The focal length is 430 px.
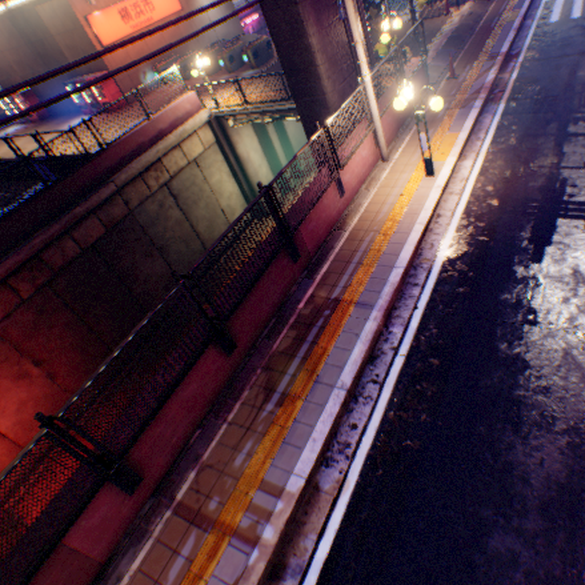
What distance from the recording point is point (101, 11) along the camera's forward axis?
23094mm

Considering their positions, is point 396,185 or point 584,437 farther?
point 396,185

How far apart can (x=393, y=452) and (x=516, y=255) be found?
4.31 meters

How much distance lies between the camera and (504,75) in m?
13.0

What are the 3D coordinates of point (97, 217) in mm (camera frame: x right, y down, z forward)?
(-7093, -2856, 16508)

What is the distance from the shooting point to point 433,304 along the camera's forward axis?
7.50 meters

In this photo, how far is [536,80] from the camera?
12032 millimetres

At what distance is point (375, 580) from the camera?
511cm

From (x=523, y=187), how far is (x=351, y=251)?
412 cm

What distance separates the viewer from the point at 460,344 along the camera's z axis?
674 centimetres

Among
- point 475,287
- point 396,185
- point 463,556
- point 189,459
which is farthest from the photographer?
point 396,185

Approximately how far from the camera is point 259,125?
21962mm

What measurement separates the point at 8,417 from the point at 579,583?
16357mm

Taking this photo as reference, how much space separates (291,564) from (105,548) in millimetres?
2502

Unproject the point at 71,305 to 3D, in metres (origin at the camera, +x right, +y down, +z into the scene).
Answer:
(-7.79, 0.37, 16.36)

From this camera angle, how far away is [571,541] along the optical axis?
15.0 ft

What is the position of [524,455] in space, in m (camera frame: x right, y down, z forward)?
(2.96, 2.04, 5.32)

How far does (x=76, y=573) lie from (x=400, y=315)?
574cm

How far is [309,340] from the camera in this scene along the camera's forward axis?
770 centimetres

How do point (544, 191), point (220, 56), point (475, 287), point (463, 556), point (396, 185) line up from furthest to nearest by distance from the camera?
point (220, 56) > point (396, 185) > point (544, 191) > point (475, 287) > point (463, 556)

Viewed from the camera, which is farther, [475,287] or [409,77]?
[409,77]

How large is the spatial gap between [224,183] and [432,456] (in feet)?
59.3

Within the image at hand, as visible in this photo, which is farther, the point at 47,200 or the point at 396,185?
the point at 47,200
